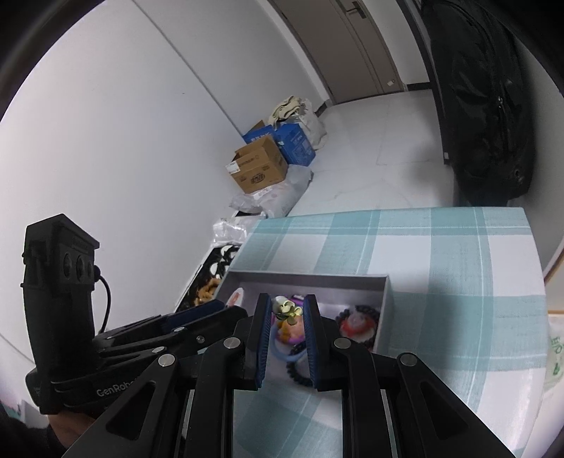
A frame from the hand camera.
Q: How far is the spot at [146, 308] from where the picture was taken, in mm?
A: 865 mm.
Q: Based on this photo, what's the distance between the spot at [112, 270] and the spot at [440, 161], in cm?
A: 162 cm.
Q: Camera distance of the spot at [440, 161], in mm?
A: 813 mm.
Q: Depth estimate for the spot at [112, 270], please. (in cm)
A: 73 cm.
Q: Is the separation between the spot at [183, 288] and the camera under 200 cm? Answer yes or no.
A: Yes.
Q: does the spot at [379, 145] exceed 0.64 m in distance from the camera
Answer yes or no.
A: Yes.
